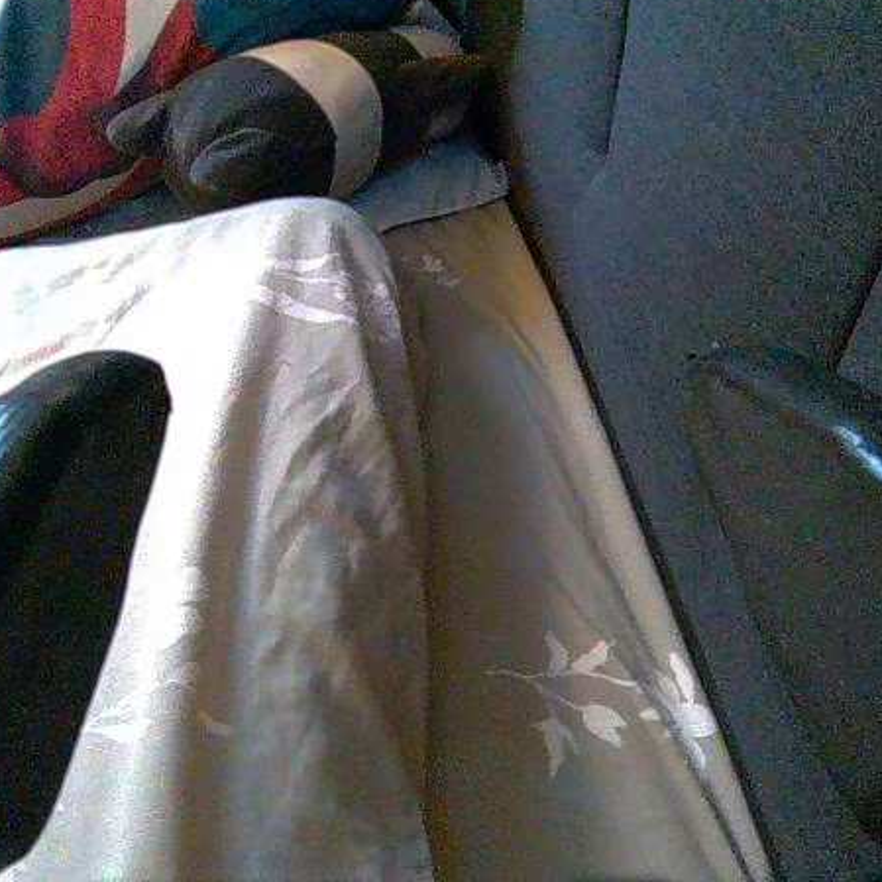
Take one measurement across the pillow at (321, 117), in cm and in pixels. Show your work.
Real size: about 32.2 cm
Edge pixels: (109, 138), (469, 103)
Apparent size = sqrt((469 - 109)^2 + (138 - 103)^2) = 362 px
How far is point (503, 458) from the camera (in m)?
0.53
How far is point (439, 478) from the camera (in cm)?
51.7
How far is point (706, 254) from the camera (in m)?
0.34
